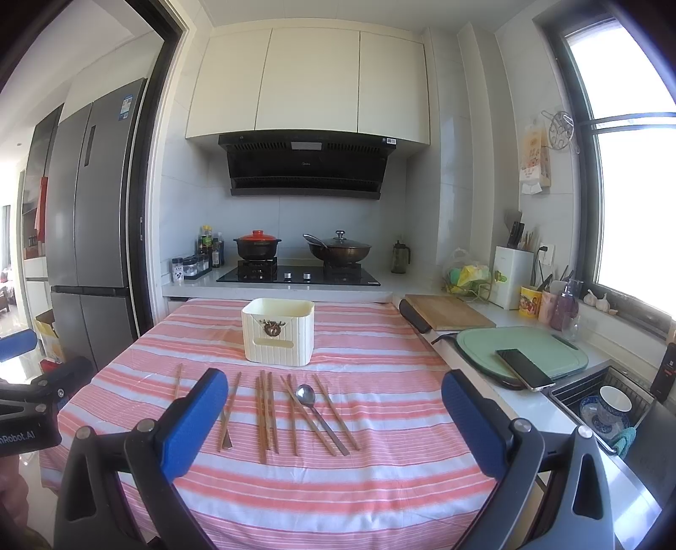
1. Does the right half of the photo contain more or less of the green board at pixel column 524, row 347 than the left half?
more
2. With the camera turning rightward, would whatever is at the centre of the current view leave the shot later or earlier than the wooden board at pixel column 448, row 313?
earlier
